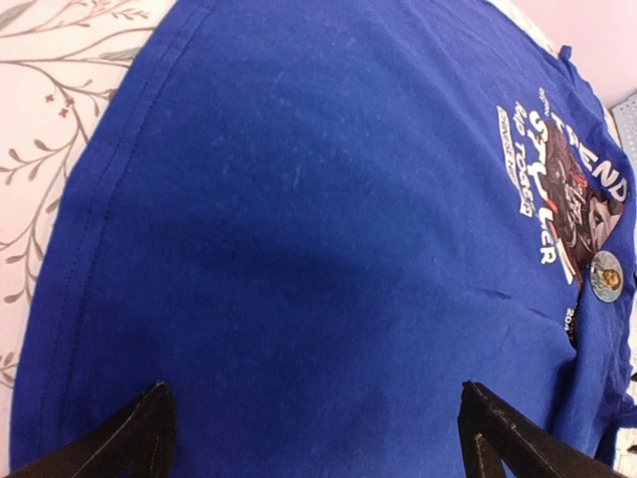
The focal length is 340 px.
The TCP must translate sideways to align with the T-shirt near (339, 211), by 9 mm right.
In the wrist camera image, pointing straight at the T-shirt requires the gripper to move up.
The image puts the T-shirt at a depth of 135 mm.
